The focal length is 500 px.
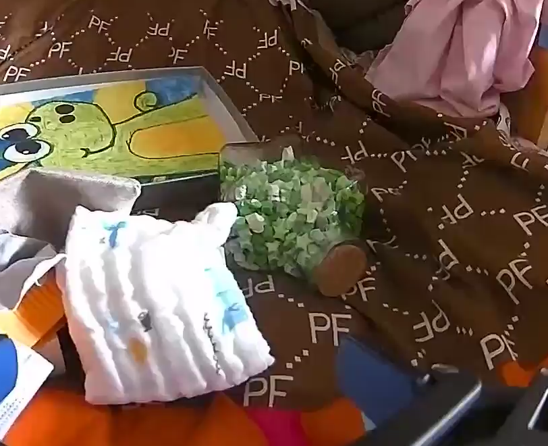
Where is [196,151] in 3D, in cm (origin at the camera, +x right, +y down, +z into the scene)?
(-8.9, -8.3, 57.7)

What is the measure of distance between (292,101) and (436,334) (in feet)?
1.406

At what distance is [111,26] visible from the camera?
0.690m

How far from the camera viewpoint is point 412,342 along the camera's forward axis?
0.350 metres

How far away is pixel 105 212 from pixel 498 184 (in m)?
0.323

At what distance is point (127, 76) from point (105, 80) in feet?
0.101

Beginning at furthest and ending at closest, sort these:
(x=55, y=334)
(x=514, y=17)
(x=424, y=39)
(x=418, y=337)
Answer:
(x=424, y=39)
(x=514, y=17)
(x=418, y=337)
(x=55, y=334)

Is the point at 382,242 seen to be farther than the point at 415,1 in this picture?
No

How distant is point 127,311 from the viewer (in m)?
0.283

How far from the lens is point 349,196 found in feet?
1.433

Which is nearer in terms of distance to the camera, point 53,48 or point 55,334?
point 55,334

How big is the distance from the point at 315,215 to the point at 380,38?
0.512m

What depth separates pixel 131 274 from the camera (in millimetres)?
289

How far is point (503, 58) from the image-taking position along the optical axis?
0.508m

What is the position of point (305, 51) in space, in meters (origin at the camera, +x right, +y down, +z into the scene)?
(0.054, -0.258, 0.734)

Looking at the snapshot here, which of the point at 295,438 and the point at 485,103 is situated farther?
the point at 485,103

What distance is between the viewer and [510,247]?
1.164ft

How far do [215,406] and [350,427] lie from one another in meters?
0.088

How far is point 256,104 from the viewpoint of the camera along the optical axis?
687 millimetres

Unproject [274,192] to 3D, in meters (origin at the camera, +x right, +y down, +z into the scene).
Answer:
(0.000, -0.026, 0.434)

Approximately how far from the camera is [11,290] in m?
0.249

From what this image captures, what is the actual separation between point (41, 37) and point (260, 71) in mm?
331

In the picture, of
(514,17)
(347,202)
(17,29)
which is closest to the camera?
(347,202)
